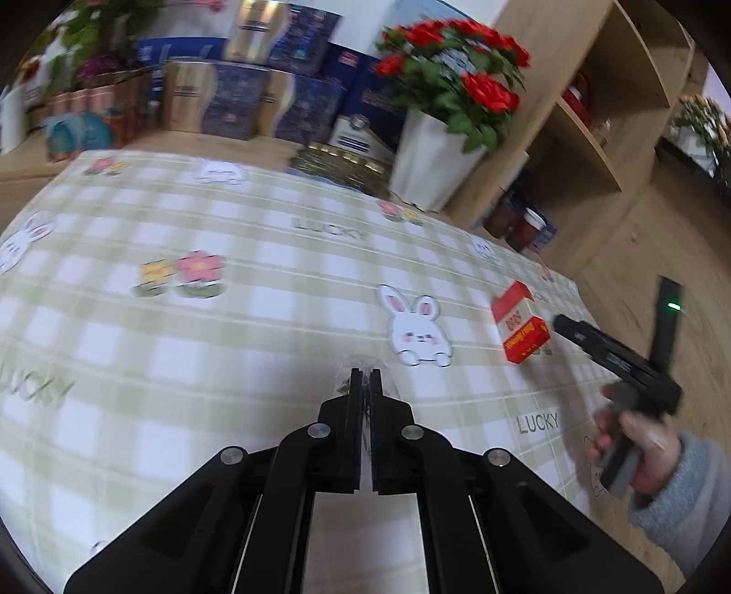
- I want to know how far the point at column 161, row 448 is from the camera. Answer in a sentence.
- The distance from the camera to the point at column 161, row 448 is 11.5 cm.
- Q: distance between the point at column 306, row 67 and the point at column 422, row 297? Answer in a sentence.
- As the crow flies, the point at column 306, row 67 to the point at column 422, row 297 is 52.7 cm.
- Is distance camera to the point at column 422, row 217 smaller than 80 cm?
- yes
